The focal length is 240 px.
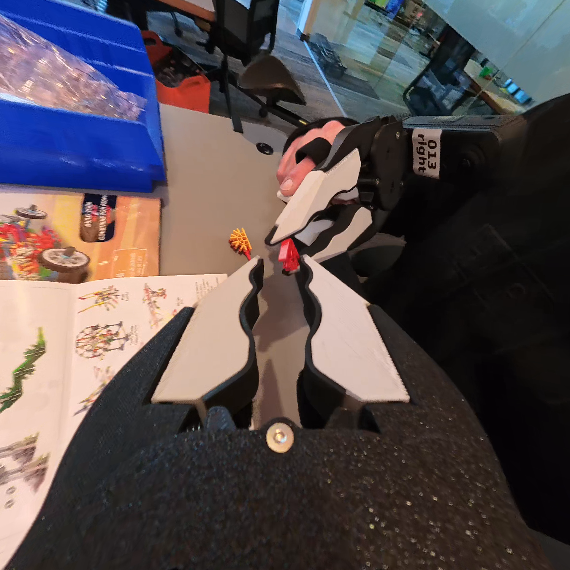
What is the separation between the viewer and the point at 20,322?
0.646ft

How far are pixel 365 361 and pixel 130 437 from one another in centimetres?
6.4

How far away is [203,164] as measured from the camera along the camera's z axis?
386mm

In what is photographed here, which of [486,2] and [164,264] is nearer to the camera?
[164,264]

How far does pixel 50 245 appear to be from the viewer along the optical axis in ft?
0.811

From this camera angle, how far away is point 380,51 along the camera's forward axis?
147.43 inches

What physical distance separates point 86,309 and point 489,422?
0.416 m

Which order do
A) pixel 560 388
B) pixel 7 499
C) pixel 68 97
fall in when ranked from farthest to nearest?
pixel 68 97 → pixel 560 388 → pixel 7 499

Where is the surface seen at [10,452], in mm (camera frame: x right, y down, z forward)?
(-197, 120, 172)

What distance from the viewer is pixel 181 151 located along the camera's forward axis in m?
0.384

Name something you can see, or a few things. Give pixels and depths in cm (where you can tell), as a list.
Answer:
- toy set box (123, 237): 26.9 cm
- grey table (200, 185): 36.5 cm
- office chair (246, 61)
- instruction sheet (108, 324): 22.1 cm
- red connector (288, 256): 17.1 cm
- red rod (248, 256)

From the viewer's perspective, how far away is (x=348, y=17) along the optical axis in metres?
3.191

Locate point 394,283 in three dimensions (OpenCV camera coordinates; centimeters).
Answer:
(17.5, -0.3, 38.3)

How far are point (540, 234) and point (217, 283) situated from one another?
33.8 cm

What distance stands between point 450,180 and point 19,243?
40.5cm

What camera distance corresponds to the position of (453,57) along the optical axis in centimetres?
227.7

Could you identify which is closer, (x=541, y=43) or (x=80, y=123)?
(x=80, y=123)

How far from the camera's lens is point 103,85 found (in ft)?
1.008
